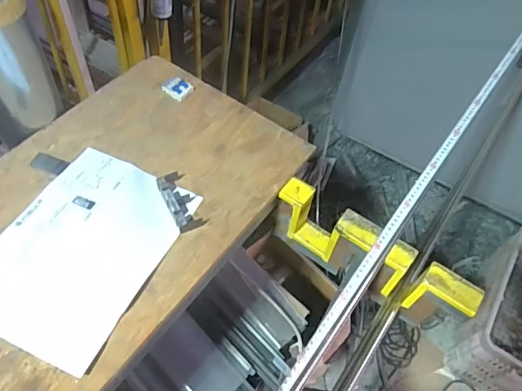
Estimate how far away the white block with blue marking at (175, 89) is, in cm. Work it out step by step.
Edges: (168, 80), (187, 95)
True size ≈ 4.4 cm
Apparent size = √((187 − 168)² + (95 − 80)²) = 24 px
Focal length ≈ 450 px
Depth = focal length × true size ÷ apparent size = 450 × 4.4 ÷ 24 = 82.5 cm
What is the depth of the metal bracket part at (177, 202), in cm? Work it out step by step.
Edges: (170, 173), (197, 227)
True size ≈ 9.0 cm
Apparent size = √((197 − 170)² + (227 − 173)²) = 60 px
Depth = focal length × true size ÷ apparent size = 450 × 9.0 ÷ 60 = 67.5 cm
